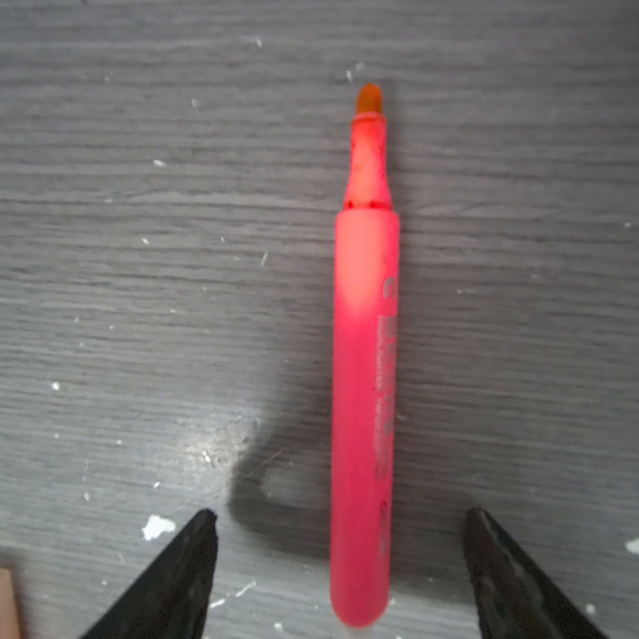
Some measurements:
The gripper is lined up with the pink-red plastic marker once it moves 0.003 m right and 0.046 m up.
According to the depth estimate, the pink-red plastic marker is 0.079 m from the camera.
